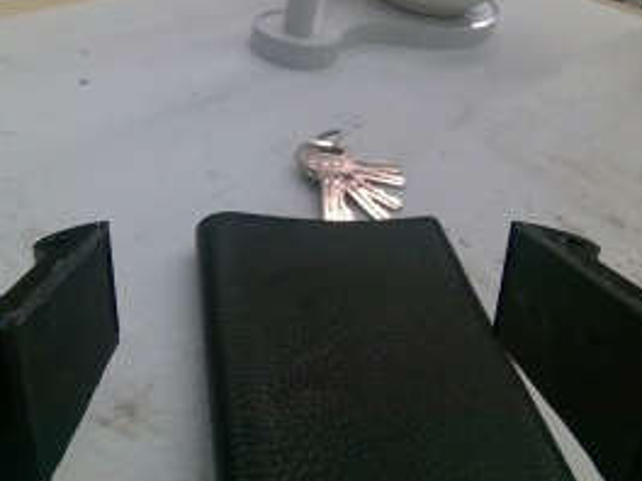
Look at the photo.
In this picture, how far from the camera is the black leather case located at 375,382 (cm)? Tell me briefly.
The camera sees the black leather case located at 375,382 at a depth of 15.2 cm.
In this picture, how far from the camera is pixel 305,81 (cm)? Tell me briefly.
The camera sees pixel 305,81 at a depth of 32.1 cm.
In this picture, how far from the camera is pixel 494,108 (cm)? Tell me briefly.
The camera sees pixel 494,108 at a depth of 35.0 cm.
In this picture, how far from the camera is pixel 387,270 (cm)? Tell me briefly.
The camera sees pixel 387,270 at a depth of 18.7 cm.
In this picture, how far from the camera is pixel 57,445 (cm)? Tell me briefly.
The camera sees pixel 57,445 at a depth of 7.4 cm.
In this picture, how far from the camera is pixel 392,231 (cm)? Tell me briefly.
The camera sees pixel 392,231 at a depth of 20.3 cm.
